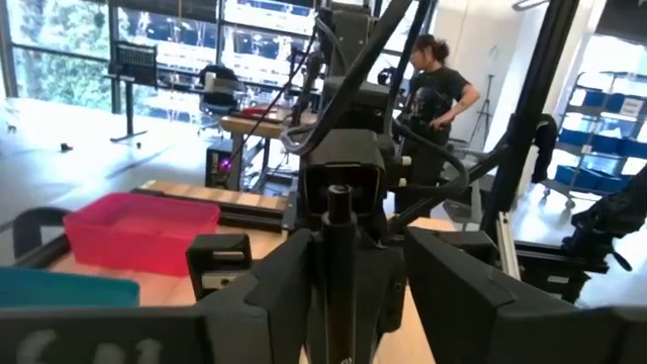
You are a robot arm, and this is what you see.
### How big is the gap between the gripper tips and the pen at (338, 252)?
14 mm

